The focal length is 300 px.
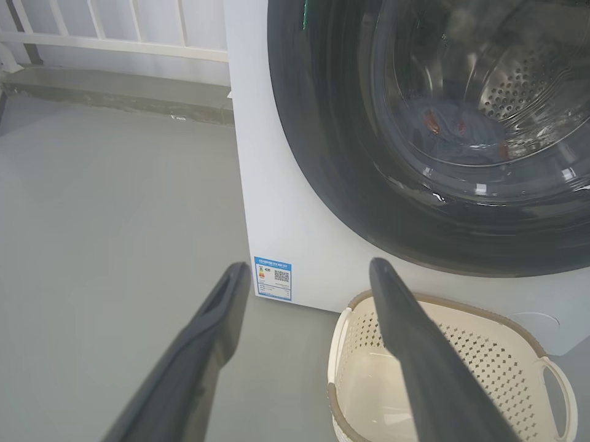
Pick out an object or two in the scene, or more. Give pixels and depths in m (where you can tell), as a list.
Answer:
- white railing (109, 42): 1.055 m
- clothes (453, 132)

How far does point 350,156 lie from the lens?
319 mm

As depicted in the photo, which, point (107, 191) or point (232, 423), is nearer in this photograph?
point (232, 423)

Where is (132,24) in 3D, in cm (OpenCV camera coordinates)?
(-54.5, -65.9, 100.5)

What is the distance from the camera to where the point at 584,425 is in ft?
1.340

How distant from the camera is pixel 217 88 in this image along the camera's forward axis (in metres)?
1.174

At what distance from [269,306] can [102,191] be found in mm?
593

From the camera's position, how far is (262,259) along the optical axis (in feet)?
1.691

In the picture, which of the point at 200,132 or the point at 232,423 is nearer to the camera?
the point at 232,423

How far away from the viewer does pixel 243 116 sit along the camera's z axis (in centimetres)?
35.4

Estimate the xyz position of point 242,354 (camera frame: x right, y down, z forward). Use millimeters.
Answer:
(-88, 227, 521)

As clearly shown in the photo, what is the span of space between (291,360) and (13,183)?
3.073ft

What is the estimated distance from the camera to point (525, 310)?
16.87 inches

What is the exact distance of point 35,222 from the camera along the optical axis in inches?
29.78

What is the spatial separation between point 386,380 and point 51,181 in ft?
3.296

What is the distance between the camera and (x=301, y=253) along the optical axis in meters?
0.480

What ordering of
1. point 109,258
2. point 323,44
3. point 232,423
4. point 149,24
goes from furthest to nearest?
point 149,24 → point 109,258 → point 232,423 → point 323,44

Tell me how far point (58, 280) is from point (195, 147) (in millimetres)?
571
